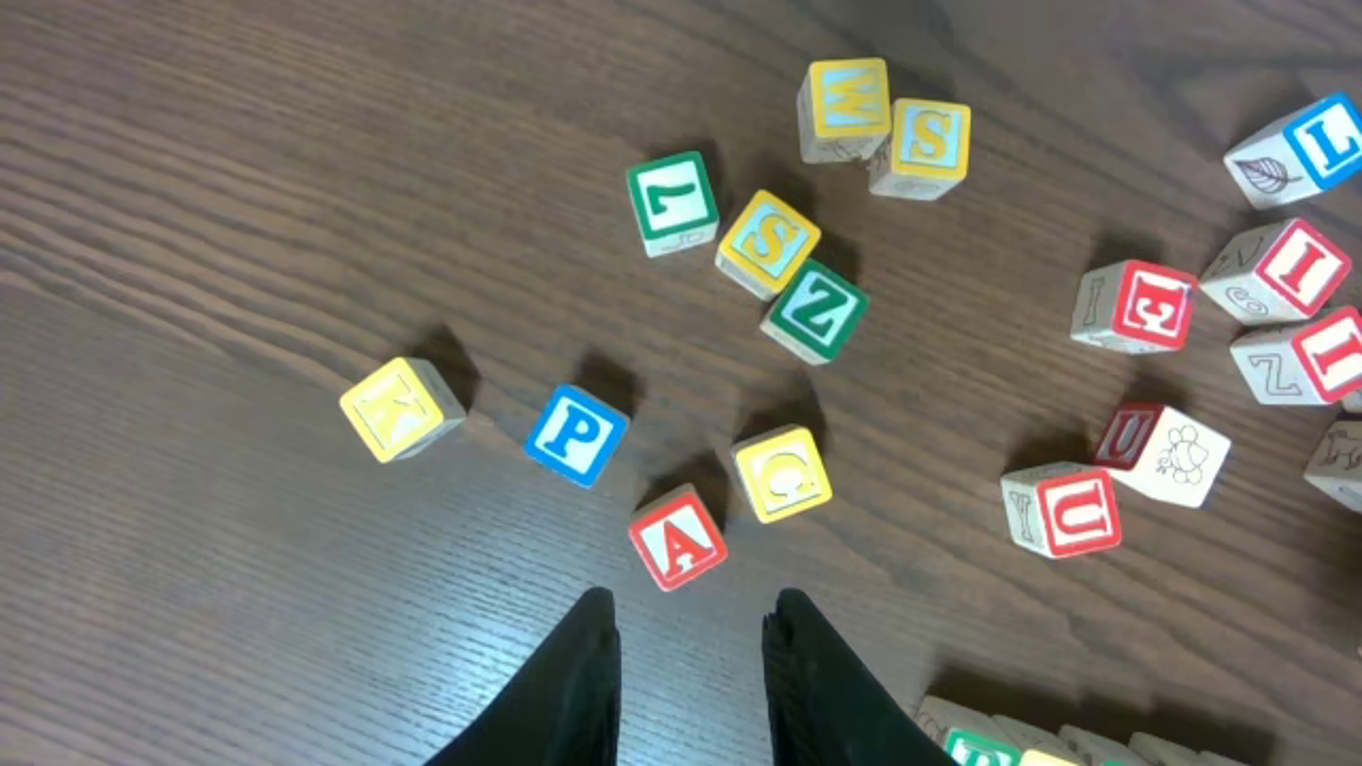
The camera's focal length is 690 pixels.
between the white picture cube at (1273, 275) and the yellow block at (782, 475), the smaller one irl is the yellow block.
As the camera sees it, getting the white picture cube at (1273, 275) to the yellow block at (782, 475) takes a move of 0.20 metres left, 0.08 metres down and 0.01 metres back.
